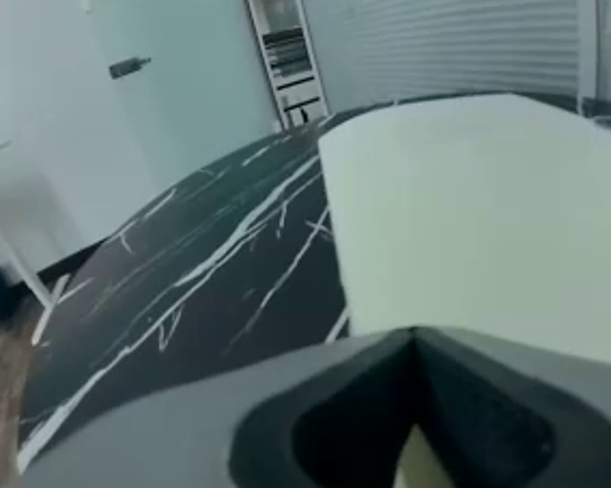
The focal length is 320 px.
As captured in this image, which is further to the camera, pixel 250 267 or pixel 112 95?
pixel 112 95

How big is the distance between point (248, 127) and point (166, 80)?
569 millimetres

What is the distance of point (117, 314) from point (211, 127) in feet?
5.974

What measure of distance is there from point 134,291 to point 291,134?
411mm

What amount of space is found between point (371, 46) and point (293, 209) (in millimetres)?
760

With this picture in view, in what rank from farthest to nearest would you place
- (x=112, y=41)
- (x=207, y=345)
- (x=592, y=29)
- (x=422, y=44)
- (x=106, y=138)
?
(x=106, y=138) > (x=112, y=41) > (x=422, y=44) > (x=592, y=29) > (x=207, y=345)

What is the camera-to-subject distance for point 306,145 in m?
0.537

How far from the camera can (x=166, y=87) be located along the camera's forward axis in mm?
1702

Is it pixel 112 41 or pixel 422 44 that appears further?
pixel 112 41

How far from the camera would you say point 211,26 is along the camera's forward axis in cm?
166.2

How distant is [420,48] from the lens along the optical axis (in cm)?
67.8

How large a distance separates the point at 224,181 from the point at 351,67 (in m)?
0.745

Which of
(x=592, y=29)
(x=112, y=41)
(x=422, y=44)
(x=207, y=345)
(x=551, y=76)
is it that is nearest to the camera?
(x=207, y=345)

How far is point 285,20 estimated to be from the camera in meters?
1.989

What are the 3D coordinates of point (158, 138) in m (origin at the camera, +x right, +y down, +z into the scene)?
(-0.861, -0.560, 1.801)

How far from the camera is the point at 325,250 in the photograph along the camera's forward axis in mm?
283

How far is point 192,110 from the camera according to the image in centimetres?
182.2

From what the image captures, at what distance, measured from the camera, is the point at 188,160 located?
75.88 inches

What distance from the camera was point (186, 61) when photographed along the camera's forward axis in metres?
1.687

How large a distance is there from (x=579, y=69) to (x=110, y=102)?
2093 mm

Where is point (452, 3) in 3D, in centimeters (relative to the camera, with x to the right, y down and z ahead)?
(29.4, -51.4, 51.8)

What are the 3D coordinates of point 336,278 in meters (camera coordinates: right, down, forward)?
(0.023, 0.026, 0.250)

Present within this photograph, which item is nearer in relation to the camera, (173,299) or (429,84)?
(173,299)
